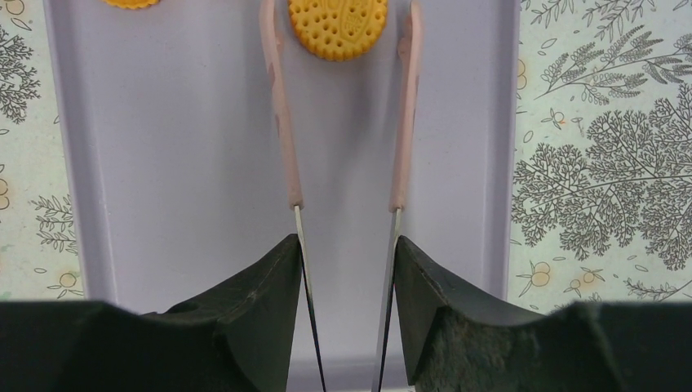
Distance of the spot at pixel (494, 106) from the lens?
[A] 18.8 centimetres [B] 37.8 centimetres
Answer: A
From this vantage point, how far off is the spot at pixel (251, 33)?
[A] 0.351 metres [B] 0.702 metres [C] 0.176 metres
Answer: C
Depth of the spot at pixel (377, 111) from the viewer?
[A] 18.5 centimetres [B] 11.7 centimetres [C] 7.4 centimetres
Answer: A
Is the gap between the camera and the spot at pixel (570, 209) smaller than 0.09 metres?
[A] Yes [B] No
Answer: B
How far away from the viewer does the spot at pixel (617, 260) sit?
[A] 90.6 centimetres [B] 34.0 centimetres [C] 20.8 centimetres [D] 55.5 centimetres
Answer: C
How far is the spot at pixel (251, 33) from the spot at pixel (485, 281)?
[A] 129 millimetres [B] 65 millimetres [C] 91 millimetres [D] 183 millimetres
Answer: D
